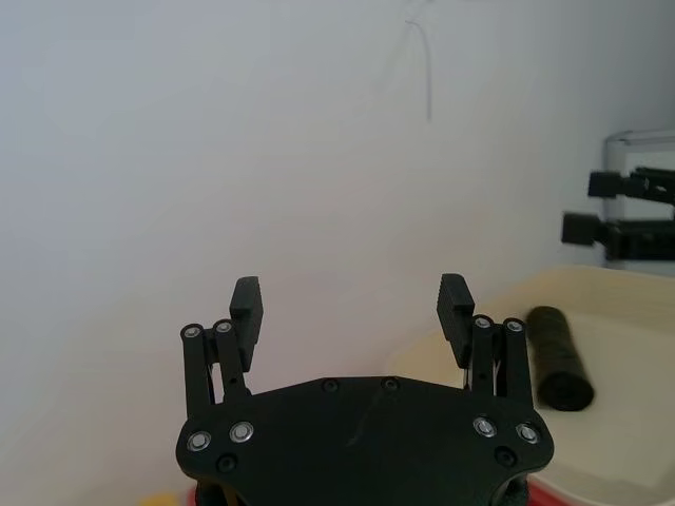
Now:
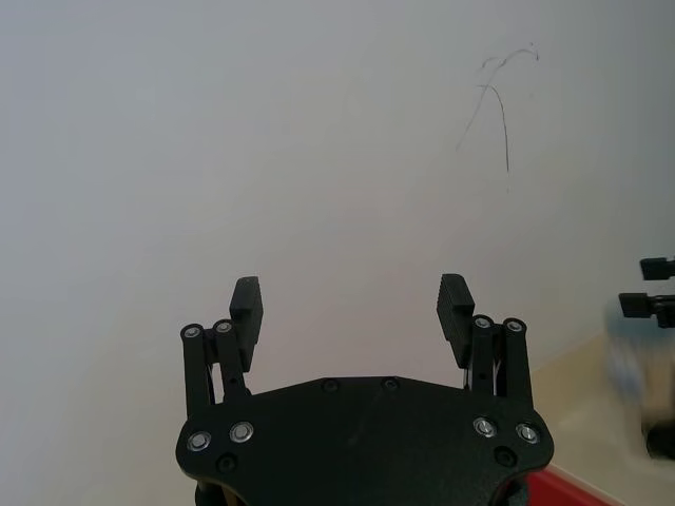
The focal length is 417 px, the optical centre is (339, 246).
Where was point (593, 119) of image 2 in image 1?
[520, 74]
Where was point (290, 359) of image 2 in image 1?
[177, 313]
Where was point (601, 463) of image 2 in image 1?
hidden
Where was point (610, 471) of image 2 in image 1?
hidden
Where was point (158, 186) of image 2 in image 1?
out of view
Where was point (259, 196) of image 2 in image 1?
[137, 120]
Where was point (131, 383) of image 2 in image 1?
out of view
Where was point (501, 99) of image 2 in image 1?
[429, 39]
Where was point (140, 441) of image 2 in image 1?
out of view
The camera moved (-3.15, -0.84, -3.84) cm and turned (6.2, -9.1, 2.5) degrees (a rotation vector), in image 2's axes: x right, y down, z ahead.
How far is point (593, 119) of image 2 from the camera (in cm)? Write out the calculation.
Same point in image 1: (520, 74)
Lens distortion: small
Without the rotation = (520, 74) rotated by (-6.2, 9.1, -2.5) degrees = (588, 103)
Shift in y = 103 - 119 = -16 px
Pixels from centre = 103 - 246 = -143 px
Depth = (focal length · move down - pixels from centre · move ahead) / shift = (417 · (-0.84) - (-143) · (-3.84)) / (-16) = (-350.28 - 549.12) / (-16) = -899.4 / (-16) = 56.2 cm
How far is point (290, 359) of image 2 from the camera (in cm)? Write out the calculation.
Same point in image 1: (177, 313)
Lens distortion: small
Without the rotation = (177, 313) rotated by (-6.2, 9.1, -2.5) degrees = (250, 362)
Shift in x = 250 - 290 = -40 px
Pixels from centre = 250 - 339 = -89 px
Depth = (focal length · move right - pixels from centre · move ahead) / shift = (417 · (-3.15) - (-89) · (-3.84)) / (-40) = (-1313.55 - 341.76) / (-40) = -1655.31 / (-40) = 41.4 cm
